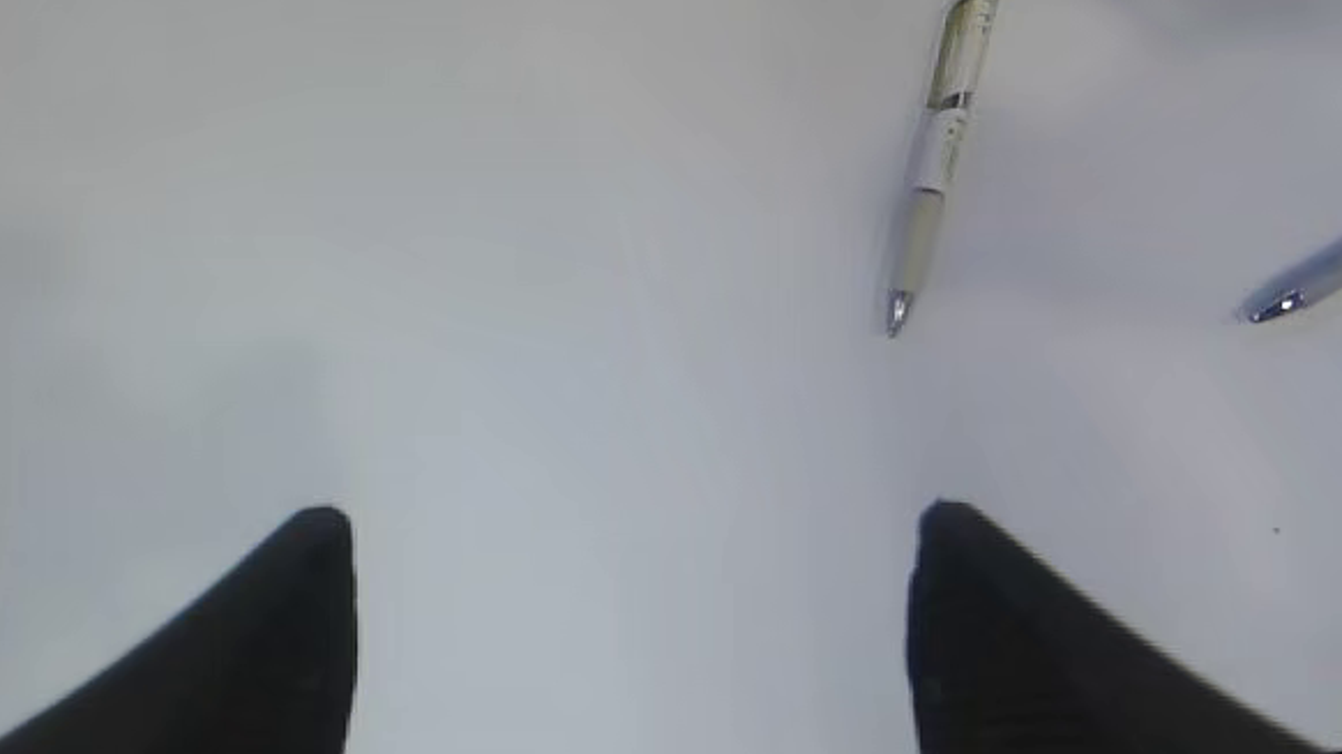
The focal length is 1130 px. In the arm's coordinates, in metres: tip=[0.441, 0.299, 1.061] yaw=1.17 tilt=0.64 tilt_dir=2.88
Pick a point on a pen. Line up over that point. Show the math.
Pen: pixel (969, 19)
Spot straight below the gripper: (702, 591)
Offset right in the picture ≈ 0.100 m
Offset up in the picture ≈ 0.207 m
Picture right, in the arm's axes = (cos(yaw), sin(yaw)) = (cos(1.17), sin(1.17)) = (0.390, 0.921)
Picture up, in the arm's axes = (-sin(yaw), cos(yaw)) = (-0.921, 0.390)
Move = offset right × picture right + offset up × picture up = 0.100 × (0.390, 0.921) + 0.207 × (-0.921, 0.390) = (-0.152, 0.173) m
New position = tip + move = (0.441, 0.299) + (-0.152, 0.173) = (0.289, 0.472) m
Length of the move = √((-0.152)² + 0.173²) = 0.230 m
Lined up before the move (within 0.02 m)? 0.230 ≥ 0.02, so no
